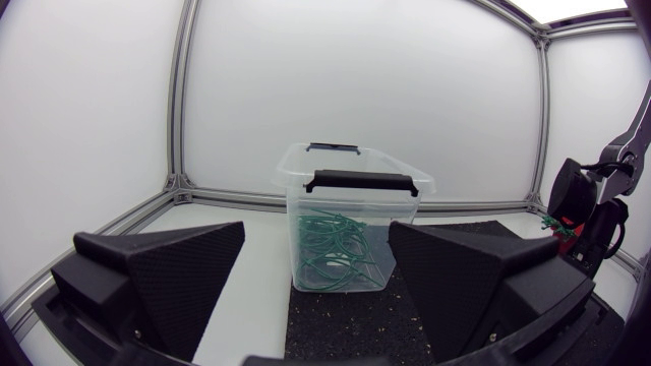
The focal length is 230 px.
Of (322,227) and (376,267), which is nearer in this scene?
(322,227)

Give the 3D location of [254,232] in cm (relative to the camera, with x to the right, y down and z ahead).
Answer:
(-13.4, 14.6, 48.0)

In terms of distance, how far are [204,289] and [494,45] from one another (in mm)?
970

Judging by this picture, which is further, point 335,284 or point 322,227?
point 335,284

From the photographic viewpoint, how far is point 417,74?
58.4 cm

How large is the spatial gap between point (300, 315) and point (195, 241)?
241 millimetres

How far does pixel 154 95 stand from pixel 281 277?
526 millimetres

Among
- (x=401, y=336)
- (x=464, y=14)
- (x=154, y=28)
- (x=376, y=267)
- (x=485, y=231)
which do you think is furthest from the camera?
(x=464, y=14)

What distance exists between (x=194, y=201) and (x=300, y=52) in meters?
0.511

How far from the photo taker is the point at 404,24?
0.552m

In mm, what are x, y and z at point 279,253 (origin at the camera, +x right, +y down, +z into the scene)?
(-69, 165, 407)

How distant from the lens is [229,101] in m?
0.587

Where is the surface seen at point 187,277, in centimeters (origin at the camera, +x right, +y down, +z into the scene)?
(-4.2, 3.6, 6.0)

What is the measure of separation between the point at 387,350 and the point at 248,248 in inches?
12.14

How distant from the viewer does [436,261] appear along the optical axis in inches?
2.51

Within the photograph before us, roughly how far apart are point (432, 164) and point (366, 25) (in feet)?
1.478

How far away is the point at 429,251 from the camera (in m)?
0.069

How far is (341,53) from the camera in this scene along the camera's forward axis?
1.869ft

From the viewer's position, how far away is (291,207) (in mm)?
250

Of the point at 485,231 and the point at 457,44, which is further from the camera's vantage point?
the point at 457,44

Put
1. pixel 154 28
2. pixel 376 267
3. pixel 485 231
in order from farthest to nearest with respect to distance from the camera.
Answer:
pixel 485 231
pixel 154 28
pixel 376 267

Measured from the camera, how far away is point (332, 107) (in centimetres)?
59.9

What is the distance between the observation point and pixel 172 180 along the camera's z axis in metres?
0.563
